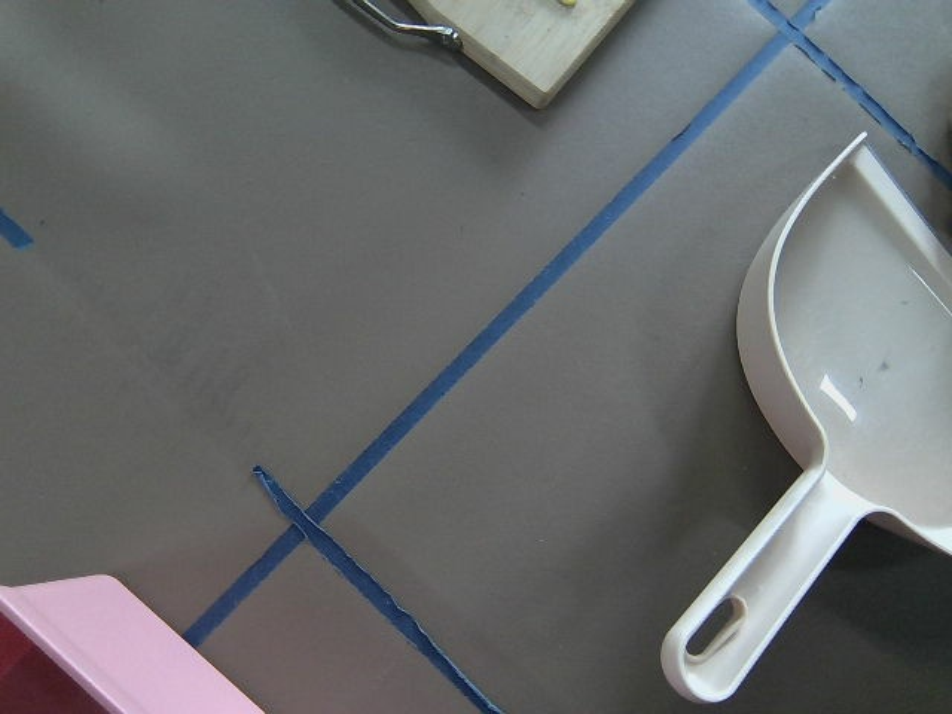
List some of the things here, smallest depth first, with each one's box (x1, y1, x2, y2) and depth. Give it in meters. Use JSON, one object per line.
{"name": "pink plastic bin", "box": [0, 576, 263, 714], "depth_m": 0.255}
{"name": "wooden board", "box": [411, 0, 634, 109], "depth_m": 0.382}
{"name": "white plastic dustpan", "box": [662, 135, 952, 701], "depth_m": 0.389}

